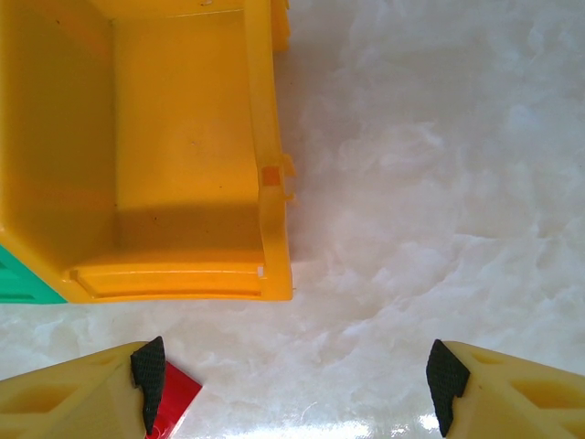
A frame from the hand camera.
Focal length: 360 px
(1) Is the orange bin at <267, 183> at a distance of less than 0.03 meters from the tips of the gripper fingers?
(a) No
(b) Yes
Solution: a
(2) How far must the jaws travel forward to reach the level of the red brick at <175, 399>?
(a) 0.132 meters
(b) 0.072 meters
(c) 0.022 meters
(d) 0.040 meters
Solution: b
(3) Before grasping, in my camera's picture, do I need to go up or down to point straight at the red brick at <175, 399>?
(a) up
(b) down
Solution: b
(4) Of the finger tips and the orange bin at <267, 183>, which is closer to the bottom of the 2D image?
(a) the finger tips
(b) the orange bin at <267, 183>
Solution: a
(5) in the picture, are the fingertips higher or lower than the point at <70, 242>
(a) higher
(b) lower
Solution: b
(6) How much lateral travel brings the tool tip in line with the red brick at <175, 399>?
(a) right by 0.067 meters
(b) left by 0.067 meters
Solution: b
